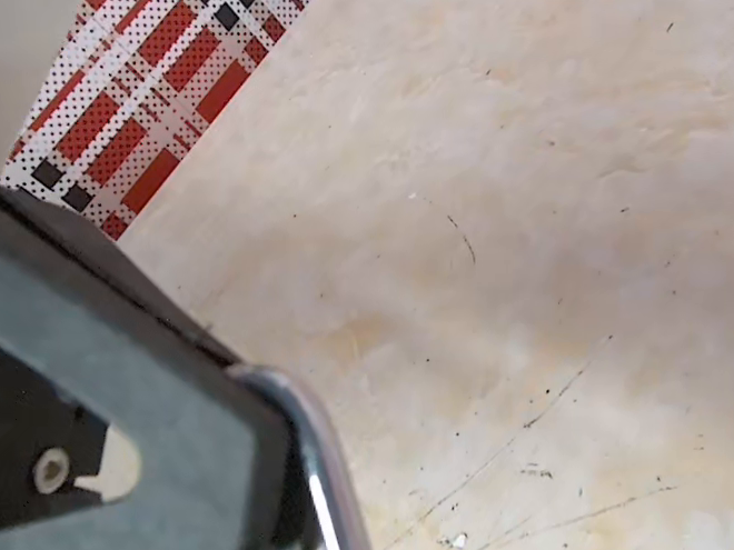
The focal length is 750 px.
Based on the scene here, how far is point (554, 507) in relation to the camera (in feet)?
1.020

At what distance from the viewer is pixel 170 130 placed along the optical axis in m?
0.788

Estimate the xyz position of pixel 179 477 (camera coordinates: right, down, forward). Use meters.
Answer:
(-0.019, 0.020, 0.084)

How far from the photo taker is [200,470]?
0.272 ft

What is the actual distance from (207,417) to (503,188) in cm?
37.3

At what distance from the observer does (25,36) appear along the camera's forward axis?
0.145m

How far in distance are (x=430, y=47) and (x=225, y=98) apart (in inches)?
12.18

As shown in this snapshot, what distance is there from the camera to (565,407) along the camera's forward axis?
0.333 meters

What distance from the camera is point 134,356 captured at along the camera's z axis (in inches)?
3.46

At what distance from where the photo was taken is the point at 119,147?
0.766 metres

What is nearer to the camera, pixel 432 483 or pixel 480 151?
pixel 432 483

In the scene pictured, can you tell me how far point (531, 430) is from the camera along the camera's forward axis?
33.8 cm

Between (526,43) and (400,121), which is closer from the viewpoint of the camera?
(526,43)

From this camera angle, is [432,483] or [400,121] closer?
[432,483]

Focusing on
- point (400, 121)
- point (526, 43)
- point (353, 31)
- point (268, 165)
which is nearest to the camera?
point (526, 43)

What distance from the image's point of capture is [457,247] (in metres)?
0.434

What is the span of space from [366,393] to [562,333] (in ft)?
0.384

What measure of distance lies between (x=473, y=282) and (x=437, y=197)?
0.080 meters

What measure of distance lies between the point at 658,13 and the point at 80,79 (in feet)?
1.744

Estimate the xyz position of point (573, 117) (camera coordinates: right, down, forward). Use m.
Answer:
(0.125, -0.088, 0.433)

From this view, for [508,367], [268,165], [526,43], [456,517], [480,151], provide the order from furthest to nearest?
[268,165] → [526,43] → [480,151] → [508,367] → [456,517]

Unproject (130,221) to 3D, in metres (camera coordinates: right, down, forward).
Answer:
(-0.233, -0.051, 0.789)

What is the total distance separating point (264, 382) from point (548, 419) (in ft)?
0.880
